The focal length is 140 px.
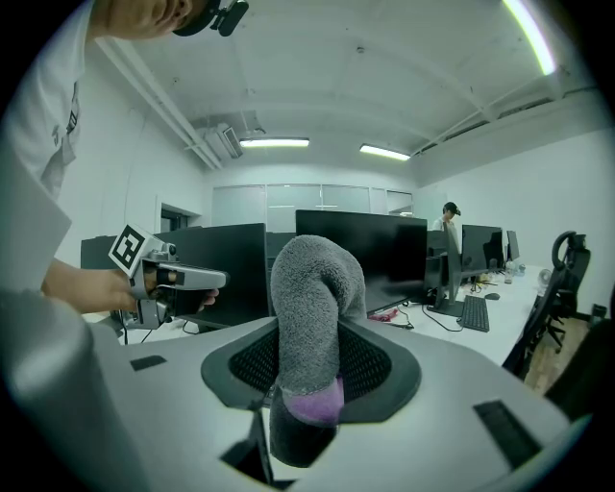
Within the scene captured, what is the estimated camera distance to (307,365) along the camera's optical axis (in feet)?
0.246

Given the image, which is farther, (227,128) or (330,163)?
(330,163)

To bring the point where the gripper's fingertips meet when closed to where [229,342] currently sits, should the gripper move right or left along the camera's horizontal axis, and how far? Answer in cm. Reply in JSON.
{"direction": "left", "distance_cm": 3.0}

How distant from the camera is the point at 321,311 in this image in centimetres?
7.7

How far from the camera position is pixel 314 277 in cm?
8.4

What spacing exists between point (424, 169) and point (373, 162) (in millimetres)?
1518

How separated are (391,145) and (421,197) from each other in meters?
1.573

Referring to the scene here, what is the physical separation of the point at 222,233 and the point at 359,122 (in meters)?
3.524

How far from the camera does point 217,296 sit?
38.7 cm

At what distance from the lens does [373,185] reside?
10.425ft

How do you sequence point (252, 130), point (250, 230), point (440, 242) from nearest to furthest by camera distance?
point (250, 230)
point (440, 242)
point (252, 130)

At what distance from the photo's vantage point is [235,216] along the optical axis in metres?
2.927

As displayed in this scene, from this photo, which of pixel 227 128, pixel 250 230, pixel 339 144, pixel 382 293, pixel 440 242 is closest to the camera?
pixel 250 230

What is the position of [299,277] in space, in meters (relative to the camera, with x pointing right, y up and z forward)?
(-0.006, -0.018, 0.084)

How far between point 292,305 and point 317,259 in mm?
31

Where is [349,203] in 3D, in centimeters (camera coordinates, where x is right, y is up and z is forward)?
(91.0, 98.1, 315.2)

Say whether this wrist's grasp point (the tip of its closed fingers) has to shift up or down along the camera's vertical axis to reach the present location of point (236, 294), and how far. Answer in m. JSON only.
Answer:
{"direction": "down", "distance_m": 0.085}

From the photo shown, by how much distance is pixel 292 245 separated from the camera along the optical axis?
0.096 metres

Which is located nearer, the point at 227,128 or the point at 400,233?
the point at 400,233

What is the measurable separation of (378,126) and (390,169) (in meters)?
1.152

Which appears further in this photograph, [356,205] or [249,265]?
[356,205]

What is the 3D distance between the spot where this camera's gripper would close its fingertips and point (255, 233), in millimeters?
308

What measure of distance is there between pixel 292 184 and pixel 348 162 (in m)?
1.424

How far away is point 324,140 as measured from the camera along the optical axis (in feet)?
9.771

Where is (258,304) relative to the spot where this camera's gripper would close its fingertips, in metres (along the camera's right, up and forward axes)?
(-0.133, -0.108, 0.272)

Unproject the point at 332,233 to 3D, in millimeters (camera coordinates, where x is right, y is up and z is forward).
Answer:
(65, 38, 407)

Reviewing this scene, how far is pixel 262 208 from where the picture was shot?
9.782ft
